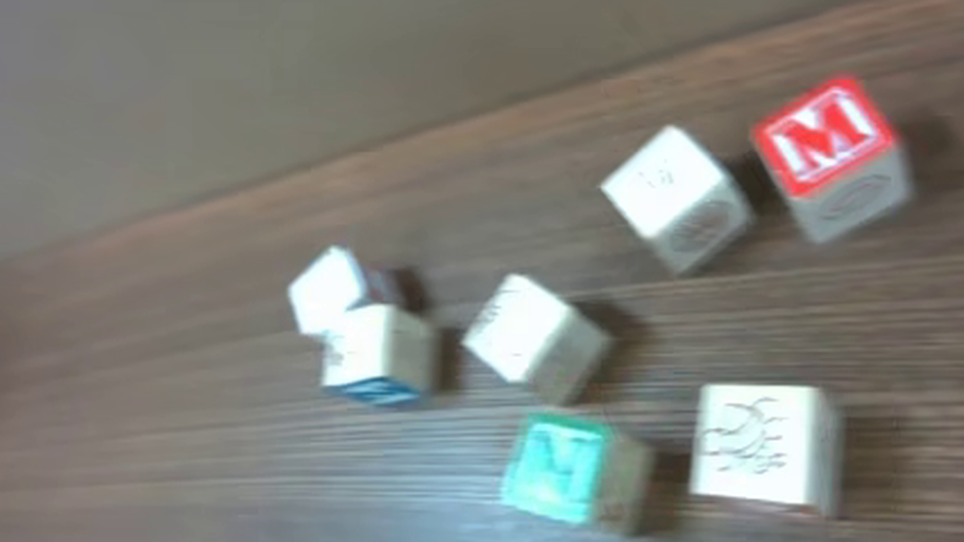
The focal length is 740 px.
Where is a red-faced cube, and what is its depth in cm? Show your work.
Position in the image: (829, 146)
Edge pixels: (802, 99), (869, 218)
Size in the image = sqrt((869 - 802)^2 + (218 - 99)^2) = 137 px
Real size: about 4.2 cm
Distance = focal length * real size / size in the image = 740 * 4.2 / 137 = 22.7 cm
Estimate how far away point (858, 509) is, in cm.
20.2
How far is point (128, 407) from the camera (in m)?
0.425
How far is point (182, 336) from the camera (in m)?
0.420
